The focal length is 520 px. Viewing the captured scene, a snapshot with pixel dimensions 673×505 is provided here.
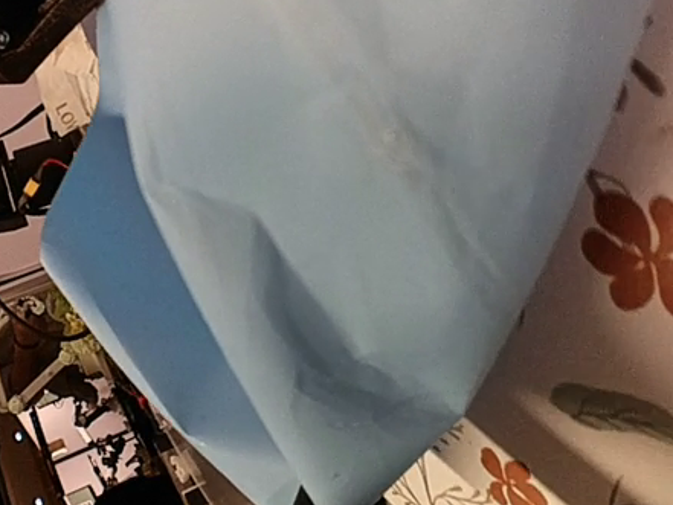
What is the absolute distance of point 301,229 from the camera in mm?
90

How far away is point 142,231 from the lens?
0.114 meters

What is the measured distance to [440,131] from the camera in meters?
0.071

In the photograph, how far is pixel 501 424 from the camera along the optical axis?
9.6 cm

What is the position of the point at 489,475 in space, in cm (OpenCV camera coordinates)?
(3.4, 5.0, 10.5)

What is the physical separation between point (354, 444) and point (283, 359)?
0.067 feet

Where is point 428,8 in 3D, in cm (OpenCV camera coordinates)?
(1.2, -3.2, 6.3)

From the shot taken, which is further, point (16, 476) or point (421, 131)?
point (16, 476)

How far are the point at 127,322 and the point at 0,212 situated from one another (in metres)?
0.386

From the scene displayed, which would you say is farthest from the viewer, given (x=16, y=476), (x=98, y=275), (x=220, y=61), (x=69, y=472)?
(x=16, y=476)

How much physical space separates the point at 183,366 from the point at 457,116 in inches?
3.11

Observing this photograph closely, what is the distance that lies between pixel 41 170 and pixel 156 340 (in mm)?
400

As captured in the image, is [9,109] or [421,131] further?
[9,109]

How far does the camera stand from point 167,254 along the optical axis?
0.112 meters

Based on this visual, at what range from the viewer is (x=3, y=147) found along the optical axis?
16.14 inches

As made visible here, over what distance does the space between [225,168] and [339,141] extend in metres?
0.026

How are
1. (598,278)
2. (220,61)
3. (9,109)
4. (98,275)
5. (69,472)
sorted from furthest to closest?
(69,472)
(9,109)
(98,275)
(220,61)
(598,278)

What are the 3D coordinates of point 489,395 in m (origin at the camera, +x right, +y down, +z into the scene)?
(0.030, 0.028, 0.096)

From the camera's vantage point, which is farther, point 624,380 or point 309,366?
point 309,366

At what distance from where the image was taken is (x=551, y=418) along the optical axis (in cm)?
8.4

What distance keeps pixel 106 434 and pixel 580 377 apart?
3.844 m

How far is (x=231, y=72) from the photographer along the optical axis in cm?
8.7

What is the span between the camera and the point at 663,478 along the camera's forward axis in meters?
0.067
